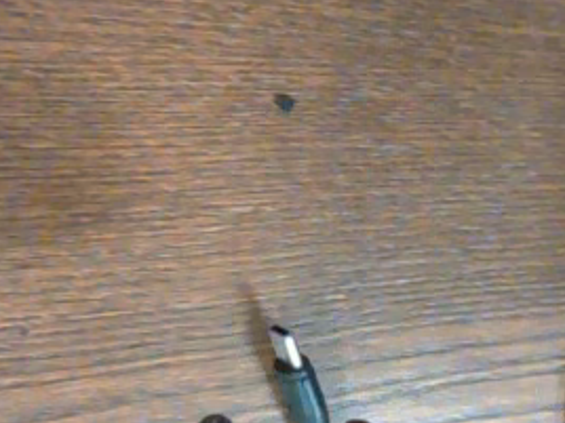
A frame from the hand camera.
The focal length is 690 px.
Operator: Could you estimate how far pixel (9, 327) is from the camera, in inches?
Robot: 5.1 inches
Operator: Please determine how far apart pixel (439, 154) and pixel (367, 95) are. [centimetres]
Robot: 2.1 centimetres
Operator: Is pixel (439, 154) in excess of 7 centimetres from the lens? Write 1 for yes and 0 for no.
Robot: 1
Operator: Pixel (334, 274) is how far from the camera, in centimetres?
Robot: 14.6 centimetres
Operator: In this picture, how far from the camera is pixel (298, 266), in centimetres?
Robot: 14.4 centimetres
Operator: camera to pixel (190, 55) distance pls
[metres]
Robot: 0.137 metres
